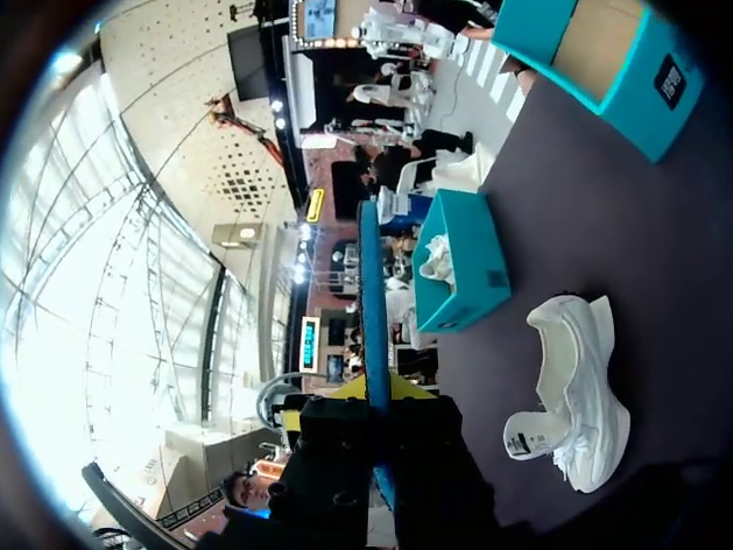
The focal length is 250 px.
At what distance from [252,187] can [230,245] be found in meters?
1.855

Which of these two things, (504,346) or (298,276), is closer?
(504,346)

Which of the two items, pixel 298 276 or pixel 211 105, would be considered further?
pixel 298 276

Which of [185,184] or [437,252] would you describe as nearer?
[437,252]

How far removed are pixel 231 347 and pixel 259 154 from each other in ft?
17.954

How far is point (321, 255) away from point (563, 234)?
24.060ft

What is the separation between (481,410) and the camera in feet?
1.778

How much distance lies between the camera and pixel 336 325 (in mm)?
7542

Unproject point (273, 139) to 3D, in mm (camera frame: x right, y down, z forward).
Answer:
(-2593, -3712, 5637)

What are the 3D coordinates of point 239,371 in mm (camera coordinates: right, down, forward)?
(-3696, 2709, 5993)

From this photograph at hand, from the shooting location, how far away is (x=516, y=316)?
0.447 m

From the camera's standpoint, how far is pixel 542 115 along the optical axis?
30.9 centimetres

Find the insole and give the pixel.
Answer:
(374,300)

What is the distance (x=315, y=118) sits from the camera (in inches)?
207.48

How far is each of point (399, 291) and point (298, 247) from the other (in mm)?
5492

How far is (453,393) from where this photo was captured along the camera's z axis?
2.493 feet

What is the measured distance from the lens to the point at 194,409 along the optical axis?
4.177 meters

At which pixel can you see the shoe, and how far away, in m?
(575, 381), 0.170 m

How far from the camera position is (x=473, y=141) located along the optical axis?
212.8 cm
